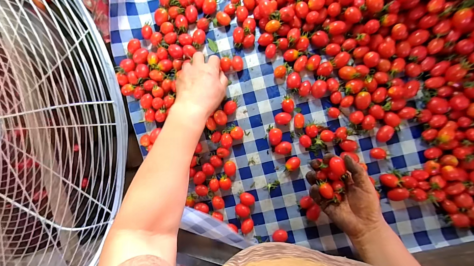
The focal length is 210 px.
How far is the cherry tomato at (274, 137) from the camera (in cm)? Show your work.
Endpoints: (275, 127), (275, 145)
Physical size ≈ 3.5 cm
Size in pixels = 145 − 127 = 18 px
Depth = focal length × physical size ÷ size in pixels = 210 × 3.5 ÷ 18 = 40.8 cm
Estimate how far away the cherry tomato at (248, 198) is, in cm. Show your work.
Endpoints: (239, 199), (255, 199)
Physical size ≈ 3.1 cm
Size in pixels = 255 − 239 = 16 px
Depth = focal length × physical size ÷ size in pixels = 210 × 3.1 ÷ 16 = 40.7 cm
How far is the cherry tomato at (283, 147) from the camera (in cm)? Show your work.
Endpoints: (274, 148), (292, 148)
Physical size ≈ 3.4 cm
Size in pixels = 292 − 274 = 18 px
Depth = focal length × physical size ÷ size in pixels = 210 × 3.4 ÷ 18 = 39.7 cm
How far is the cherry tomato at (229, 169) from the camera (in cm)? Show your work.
Endpoints: (229, 160), (229, 176)
Physical size ≈ 3.2 cm
Size in pixels = 176 − 160 = 16 px
Depth = focal length × physical size ÷ size in pixels = 210 × 3.2 ÷ 16 = 42.0 cm
